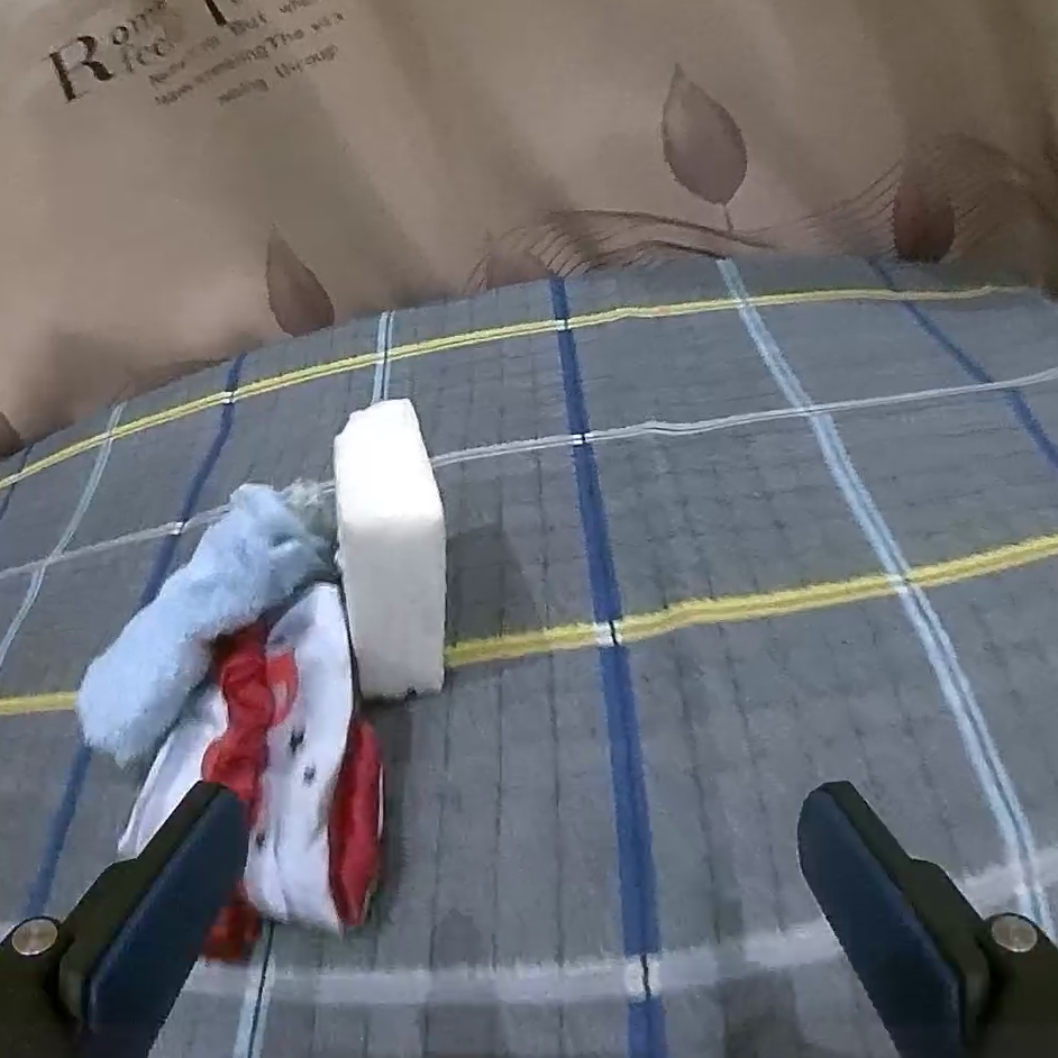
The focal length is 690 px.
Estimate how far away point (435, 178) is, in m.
0.344
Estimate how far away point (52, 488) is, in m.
0.392
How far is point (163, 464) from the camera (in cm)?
36.9
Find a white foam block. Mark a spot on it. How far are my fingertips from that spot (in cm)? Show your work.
Where the fingertips would meet: at (528, 782), depth: about 12.9 cm
White foam block: at (393, 549), depth: about 17.5 cm
Ahead = object depth - fingertip depth = 17.5 - 12.9 = 4.6 cm
Right of the fingertips: about -3.4 cm
Down from the fingertips: about -4.7 cm
Total distance = sqrt(ahead^2 + right^2 + down^2) = sqrt(4.6^2 + (-3.4)^2 + (-4.7)^2) = 7.4 cm
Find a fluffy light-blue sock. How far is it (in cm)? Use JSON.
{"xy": [191, 628], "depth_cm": 20.4}
